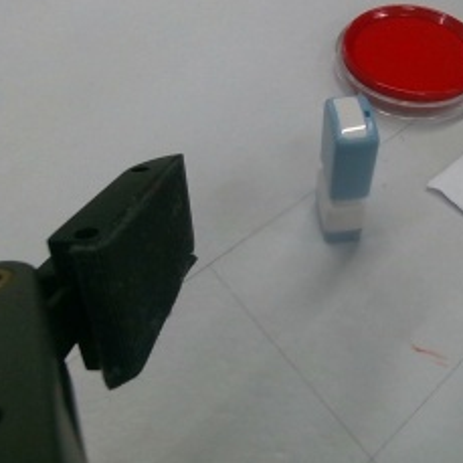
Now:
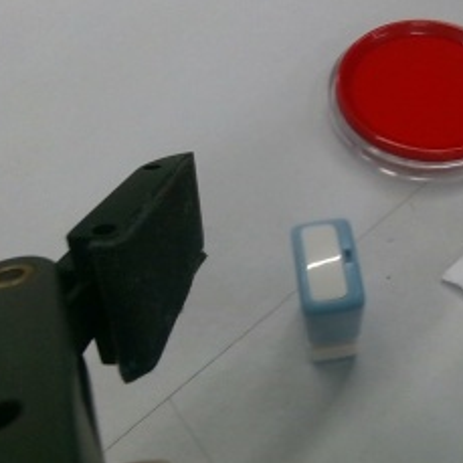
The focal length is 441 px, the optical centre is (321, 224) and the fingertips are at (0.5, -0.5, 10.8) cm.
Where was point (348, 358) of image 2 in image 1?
[355, 236]
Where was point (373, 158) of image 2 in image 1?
[372, 102]
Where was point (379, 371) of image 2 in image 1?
[378, 248]
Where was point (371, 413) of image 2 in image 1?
[372, 276]
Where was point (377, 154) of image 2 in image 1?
[376, 97]
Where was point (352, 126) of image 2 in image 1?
[356, 76]
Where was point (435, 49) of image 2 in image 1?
[419, 26]
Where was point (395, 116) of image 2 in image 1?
[389, 70]
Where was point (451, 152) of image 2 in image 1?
[433, 95]
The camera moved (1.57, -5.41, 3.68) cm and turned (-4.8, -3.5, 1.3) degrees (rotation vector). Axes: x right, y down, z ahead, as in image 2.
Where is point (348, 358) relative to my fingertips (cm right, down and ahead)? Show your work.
In image 1: (355, 236)
Lens distortion: small
Corrected for the turn = (355, 236) rotated by (4.8, 3.5, -1.3) degrees = (382, 198)
Shift in y = 198 − 358 = -160 px
Pixels from centre = 198 − 224 = -26 px
Depth = (focal length × move down − pixels from centre × move ahead) ÷ shift = (441 × (-5.41) − (-26) × 3.68) ÷ (-160) = (-2385.81 − (-95.68)) ÷ (-160) = -2290.13 ÷ (-160) = 14.3 cm
Right of the camera = (x − centre x) × depth ÷ focal length = (348 − 321) × 14.3 ÷ 441 = 0.9 cm
Down from the camera = (y − centre y) × depth ÷ focal length = (358 − 224) × 14.3 ÷ 441 = 4.3 cm
Offset = (right, down, depth) − fingertips = (0.9, 4.3, 14.3) − (0.5, -0.5, 10.8) = (0.4, 4.8, 3.5) cm
Between the fingers? no
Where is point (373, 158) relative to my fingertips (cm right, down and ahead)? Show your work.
In image 1: (372, 102)
Lens distortion: small
Corrected for the turn = (372, 102) rotated by (4.8, 3.5, -1.3) degrees = (398, 58)
Shift in y = 58 − 158 = -100 px
Pixels from centre = 58 − 224 = -166 px
Depth = (focal length × move down − pixels from centre × move ahead) ÷ shift = (441 × (-5.41) − (-166) × 3.68) ÷ (-100) = (-2385.81 − (-610.88)) ÷ (-100) = -1774.93 ÷ (-100) = 17.7 cm
Right of the camera = (x − centre x) × depth ÷ focal length = (373 − 321) × 17.7 ÷ 441 = 2.1 cm
Down from the camera = (y − centre y) × depth ÷ focal length = (158 − 224) × 17.7 ÷ 441 = -2.6 cm
Offset = (right, down, depth) − fingertips = (2.1, -2.6, 17.7) − (0.5, -0.5, 10.8) = (1.6, -2.1, 6.9) cm
Between the fingers? no
